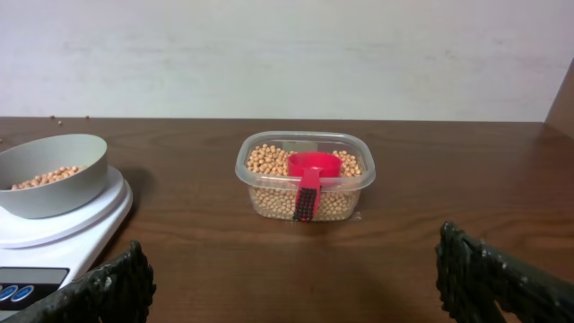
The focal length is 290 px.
[request] What lateral offset separates the scale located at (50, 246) from the gripper's fingertips?
A: left 23.4 cm B: right 23.4 cm
[reply] A
[request] Is the bowl located at (37, 157) rightward of where the gripper currently is?
A: No B: Yes
[reply] A
[request] how far sideways is the red scoop located at (326, 162) from the tool tip
A: left 4.9 cm B: right 4.9 cm
[reply] B
[request] Along the direction of approach, how far does the bowl located at (37, 157) lie ahead of the tips?
A: 14.5 cm B: 24.4 cm C: 41.0 cm
[reply] B
